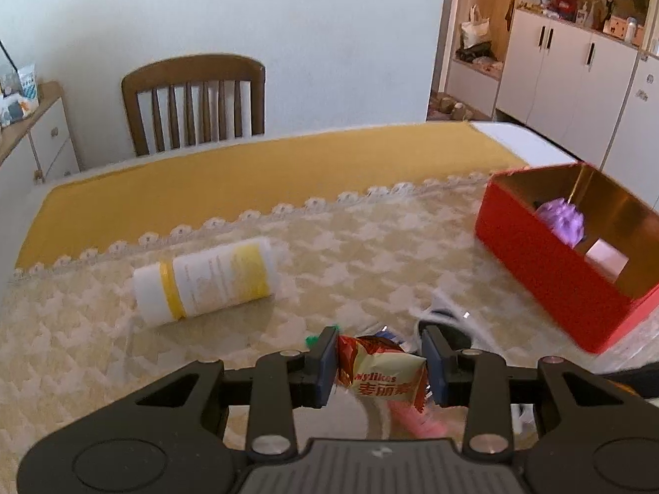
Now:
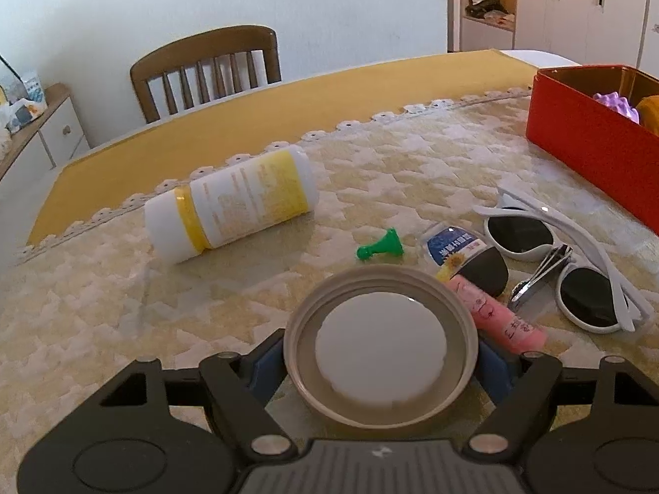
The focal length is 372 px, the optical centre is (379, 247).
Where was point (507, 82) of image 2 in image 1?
[471, 165]
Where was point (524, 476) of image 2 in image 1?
on the gripper
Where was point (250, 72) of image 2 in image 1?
[236, 101]
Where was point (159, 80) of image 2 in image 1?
[148, 95]
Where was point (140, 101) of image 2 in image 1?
[128, 115]
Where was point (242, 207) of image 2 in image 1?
[216, 290]
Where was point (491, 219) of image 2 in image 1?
[421, 322]
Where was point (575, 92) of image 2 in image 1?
[519, 203]
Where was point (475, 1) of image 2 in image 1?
[466, 45]
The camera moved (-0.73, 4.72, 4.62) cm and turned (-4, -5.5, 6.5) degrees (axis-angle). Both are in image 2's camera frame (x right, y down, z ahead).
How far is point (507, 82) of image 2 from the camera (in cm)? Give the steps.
Match in image 1: (471, 165)
Lens distortion: too large to triangulate
Depth ≈ 41.5 cm
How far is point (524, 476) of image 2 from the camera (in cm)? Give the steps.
Match in image 1: it moves with the camera, so can't triangulate
Depth ≈ 5.0 cm
